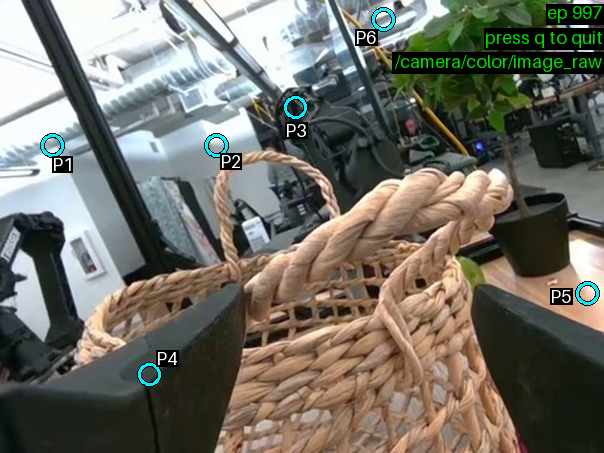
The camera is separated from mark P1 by 4.65 metres.
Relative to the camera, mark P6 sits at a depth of 4.68 metres.
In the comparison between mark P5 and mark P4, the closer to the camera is mark P4.
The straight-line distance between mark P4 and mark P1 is 5.41 metres.
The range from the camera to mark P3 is 0.75 metres.
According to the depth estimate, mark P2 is 4.92 metres from the camera.
